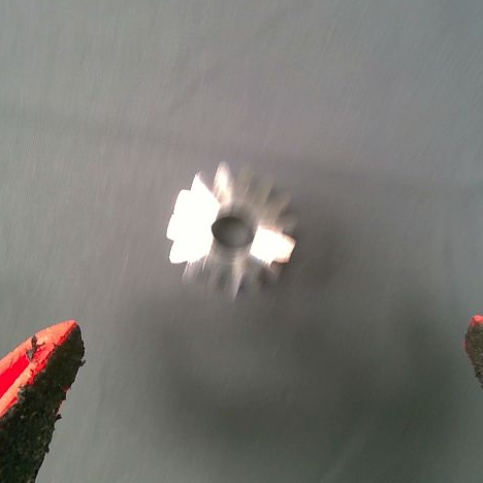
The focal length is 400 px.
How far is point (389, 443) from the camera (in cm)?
16.4
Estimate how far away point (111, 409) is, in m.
0.154
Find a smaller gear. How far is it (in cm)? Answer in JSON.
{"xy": [230, 227], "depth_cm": 14.9}
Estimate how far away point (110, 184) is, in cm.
15.2
